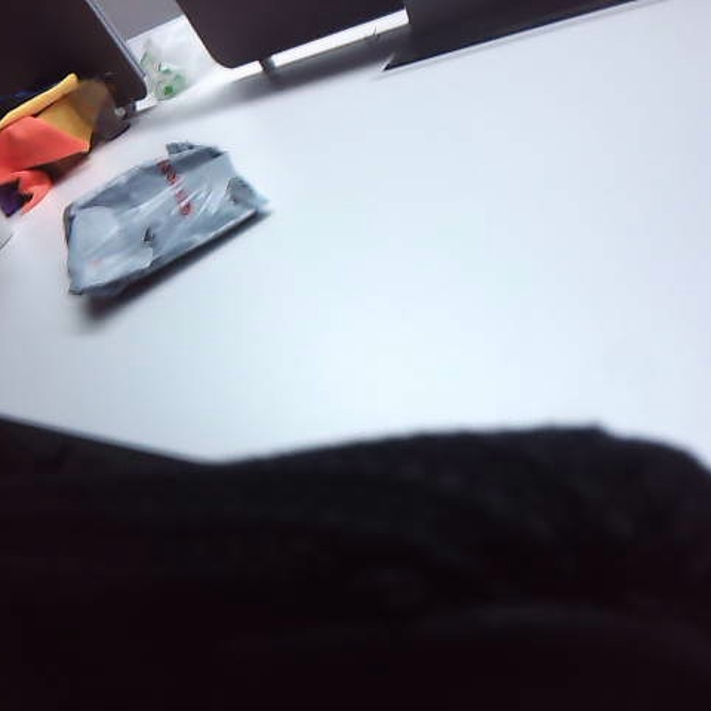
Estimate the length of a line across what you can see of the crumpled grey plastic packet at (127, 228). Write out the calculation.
Real span ≈ 21.5 cm
Edge pixels: (66, 263), (234, 169)
Span in the image = √((234 - 66)² + (263 - 169)²) = 193 px
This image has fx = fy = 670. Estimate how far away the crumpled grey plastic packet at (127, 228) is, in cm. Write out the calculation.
Depth = focal length · real span / span in the image = 670 · 21.5 / 193 = 74.6 cm
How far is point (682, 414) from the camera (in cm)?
31.6
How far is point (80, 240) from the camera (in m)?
0.774
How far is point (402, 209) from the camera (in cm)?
57.9
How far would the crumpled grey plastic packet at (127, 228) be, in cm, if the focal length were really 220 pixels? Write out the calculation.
Depth = focal length · real span / span in the image = 220 · 21.5 / 193 = 24.5 cm
